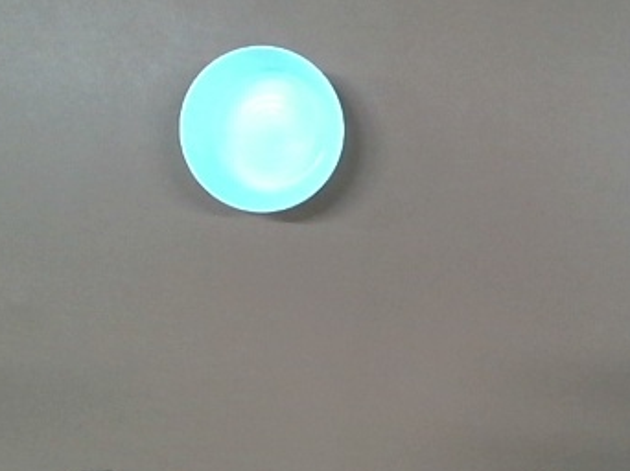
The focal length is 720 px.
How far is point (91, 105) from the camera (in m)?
0.56
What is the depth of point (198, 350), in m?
0.57
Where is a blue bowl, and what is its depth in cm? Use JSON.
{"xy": [260, 126], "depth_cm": 55.9}
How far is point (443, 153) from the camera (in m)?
0.56
